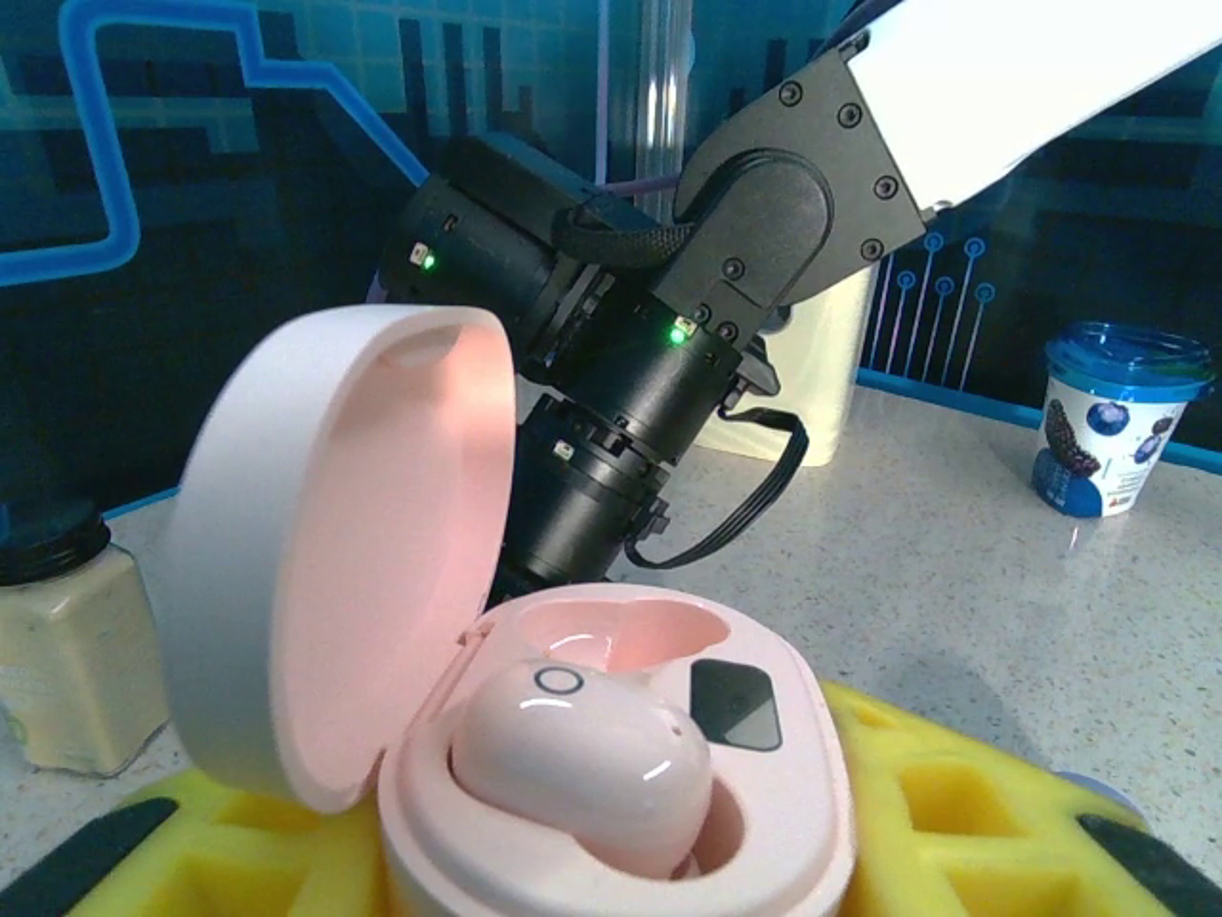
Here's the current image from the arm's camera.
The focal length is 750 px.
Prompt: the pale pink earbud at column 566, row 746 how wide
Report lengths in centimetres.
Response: 1.3 cm

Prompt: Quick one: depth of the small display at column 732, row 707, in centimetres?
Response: 7.3 cm

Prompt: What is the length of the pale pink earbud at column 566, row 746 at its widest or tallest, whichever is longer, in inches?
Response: 0.9 in

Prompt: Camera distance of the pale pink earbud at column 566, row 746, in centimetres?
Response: 5.9 cm

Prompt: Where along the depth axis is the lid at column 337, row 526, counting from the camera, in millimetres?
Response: 68 mm

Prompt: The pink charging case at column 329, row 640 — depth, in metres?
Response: 0.065 m

